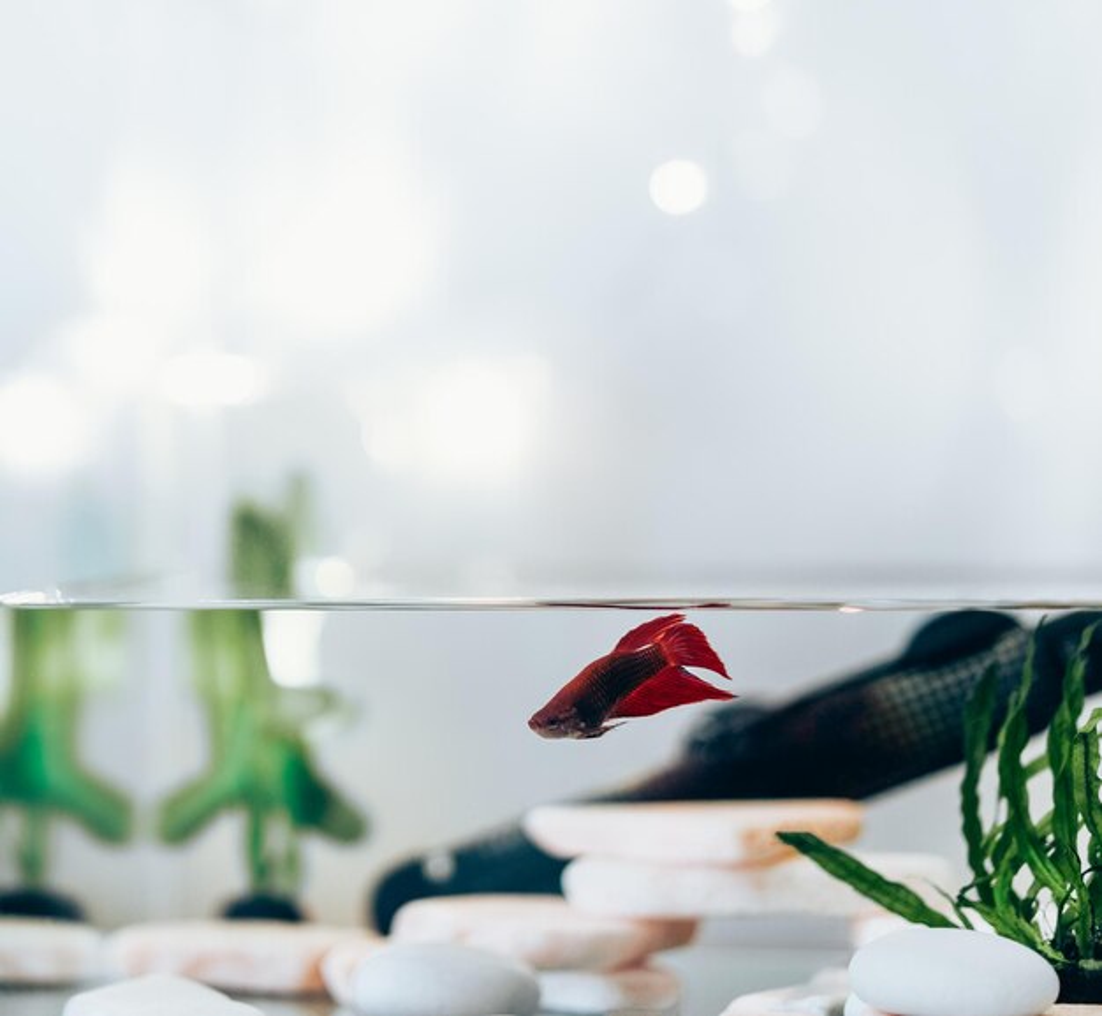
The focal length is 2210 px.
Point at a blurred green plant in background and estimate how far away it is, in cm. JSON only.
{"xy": [259, 717], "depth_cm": 83.7}
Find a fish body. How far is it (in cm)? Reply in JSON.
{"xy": [634, 682], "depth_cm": 49.8}
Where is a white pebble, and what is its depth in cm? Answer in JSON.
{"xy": [736, 886], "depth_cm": 65.0}
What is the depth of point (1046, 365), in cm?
80.3
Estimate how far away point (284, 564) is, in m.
0.84
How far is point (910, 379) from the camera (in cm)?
81.1
